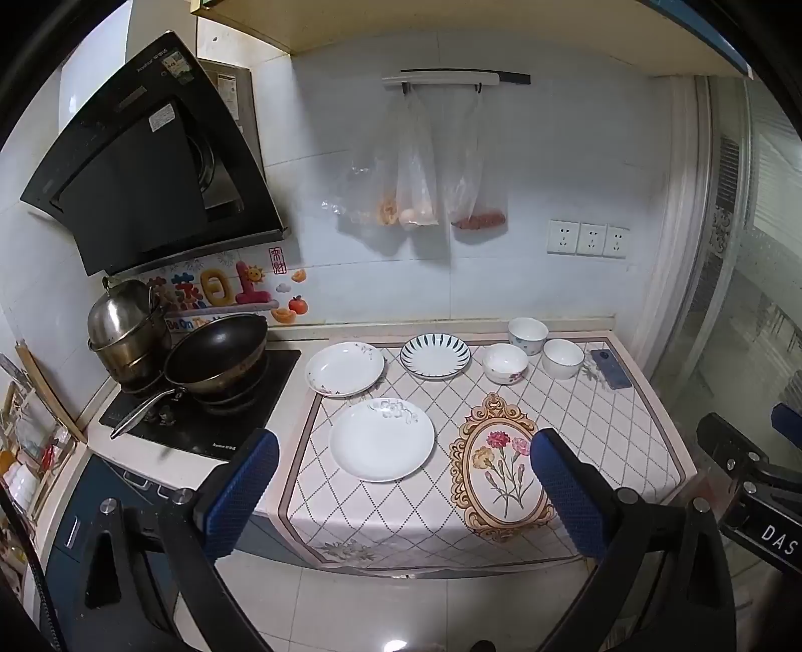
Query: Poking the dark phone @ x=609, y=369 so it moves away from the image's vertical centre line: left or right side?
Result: left
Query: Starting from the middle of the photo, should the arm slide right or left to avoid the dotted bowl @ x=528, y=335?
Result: left
